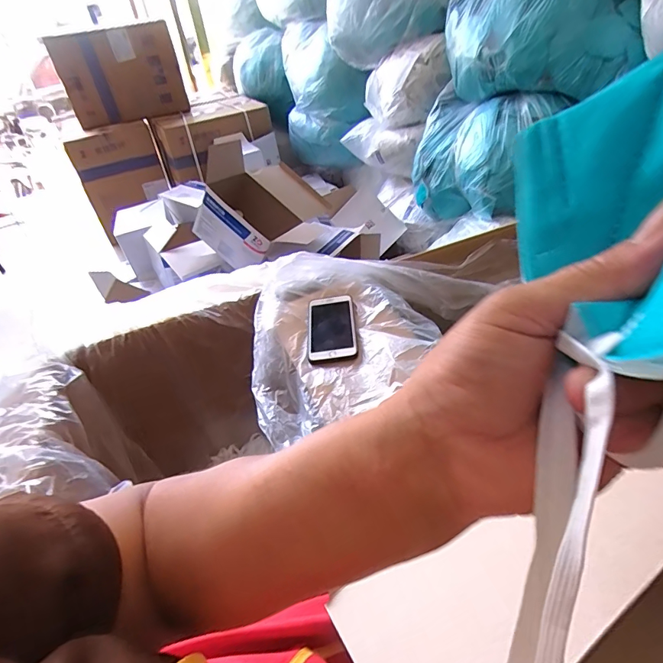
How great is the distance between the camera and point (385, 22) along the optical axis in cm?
162.2

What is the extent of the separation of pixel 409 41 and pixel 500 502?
6.224 ft

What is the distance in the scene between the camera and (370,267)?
826 mm

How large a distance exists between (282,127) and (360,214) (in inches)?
48.55

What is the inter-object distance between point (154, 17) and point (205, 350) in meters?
2.16

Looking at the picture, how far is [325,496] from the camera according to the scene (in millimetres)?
181

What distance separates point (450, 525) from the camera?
163 mm

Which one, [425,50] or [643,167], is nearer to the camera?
[643,167]

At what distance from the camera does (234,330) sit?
2.728ft

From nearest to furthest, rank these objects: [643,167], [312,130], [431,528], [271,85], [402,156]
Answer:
1. [643,167]
2. [431,528]
3. [402,156]
4. [312,130]
5. [271,85]

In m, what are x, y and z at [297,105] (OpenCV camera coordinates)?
(-0.176, -1.170, 2.186)

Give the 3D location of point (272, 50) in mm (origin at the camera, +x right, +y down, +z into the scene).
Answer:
(-326, -1545, 2330)

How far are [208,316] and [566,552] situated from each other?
771 millimetres

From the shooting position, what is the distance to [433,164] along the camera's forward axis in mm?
1507

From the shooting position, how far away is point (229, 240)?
134.9 cm

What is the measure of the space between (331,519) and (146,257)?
5.644 feet

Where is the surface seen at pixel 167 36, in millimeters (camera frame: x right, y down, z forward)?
(-854, -1539, 2206)

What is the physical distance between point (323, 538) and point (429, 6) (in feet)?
6.18

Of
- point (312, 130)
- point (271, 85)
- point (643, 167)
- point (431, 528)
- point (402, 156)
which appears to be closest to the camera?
point (643, 167)

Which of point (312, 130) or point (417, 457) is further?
point (312, 130)

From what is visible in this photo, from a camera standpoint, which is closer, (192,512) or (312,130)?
(192,512)

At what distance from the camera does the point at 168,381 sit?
2.917ft

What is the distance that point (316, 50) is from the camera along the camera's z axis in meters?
2.13
